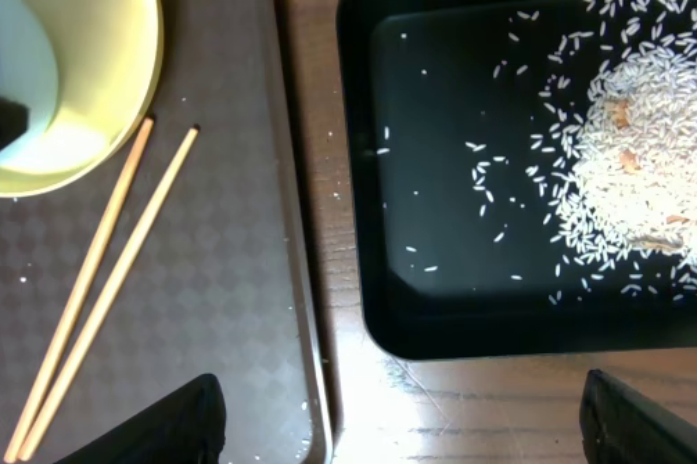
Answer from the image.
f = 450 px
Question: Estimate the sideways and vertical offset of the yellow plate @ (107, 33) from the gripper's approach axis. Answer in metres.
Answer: left 0.161 m and up 0.076 m

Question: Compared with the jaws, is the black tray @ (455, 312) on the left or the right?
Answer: right

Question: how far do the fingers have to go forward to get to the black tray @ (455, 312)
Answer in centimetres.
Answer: 14.8 cm

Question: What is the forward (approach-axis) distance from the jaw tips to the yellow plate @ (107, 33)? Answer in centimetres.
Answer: 20.2 cm

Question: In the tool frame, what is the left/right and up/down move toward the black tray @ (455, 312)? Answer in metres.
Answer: right 0.034 m and down 0.070 m

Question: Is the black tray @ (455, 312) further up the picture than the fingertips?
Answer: yes

